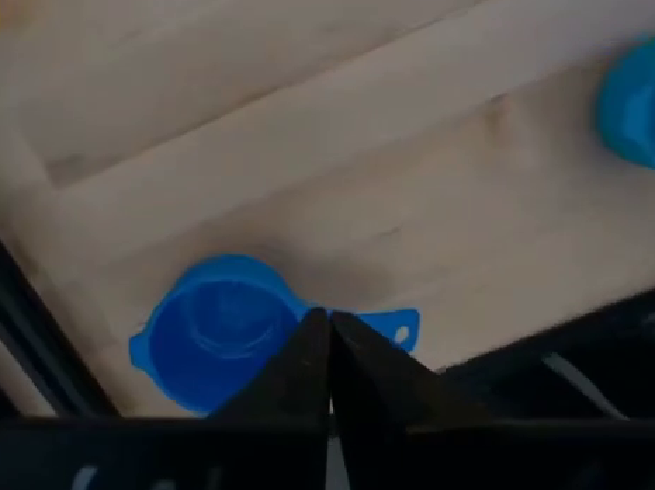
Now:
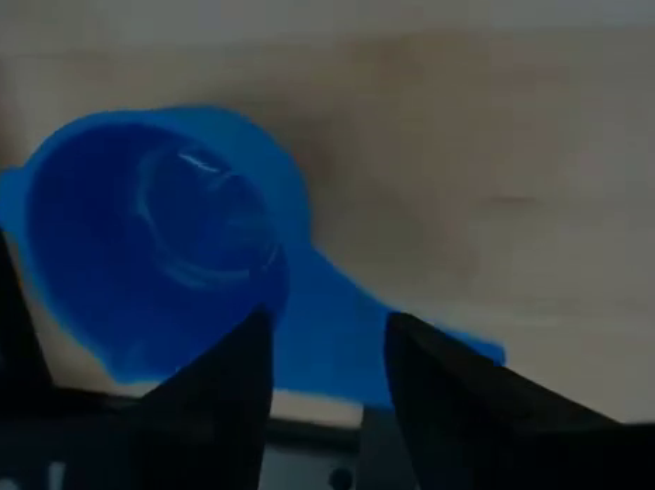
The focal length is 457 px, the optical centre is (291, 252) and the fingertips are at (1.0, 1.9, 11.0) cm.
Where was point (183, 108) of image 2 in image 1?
[200, 264]
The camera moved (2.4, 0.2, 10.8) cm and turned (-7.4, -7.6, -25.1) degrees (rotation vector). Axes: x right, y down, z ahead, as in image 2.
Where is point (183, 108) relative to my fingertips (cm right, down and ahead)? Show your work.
Same point in image 1: (200, 264)
Lens distortion: small
Corrected for the turn = (200, 264) rotated by (7.4, 7.6, 25.1) degrees = (276, 180)
Shift in x = 276 - 183 = 93 px
Pixels from centre = 276 - 291 = -15 px
Depth = (focal length * move right - pixels from centre * move ahead) / shift = (457 * 2.4 - (-15) * 10.8) / 93 = (1096.8 - (-162)) / 93 = 1258.8 / 93 = 13.5 cm
Right of the camera = (x - centre x) * depth / focal length = (183 - 291) * 13.5 / 457 = -3.2 cm
Down from the camera = (y - centre y) * depth / focal length = (108 - 252) * 13.5 / 457 = -4.3 cm
Offset = (right, down, depth) - fingertips = (-3.2, -4.3, 13.5) - (1.0, 1.9, 11.0) = (-4.2, -6.2, 2.5) cm
Between the fingers? no
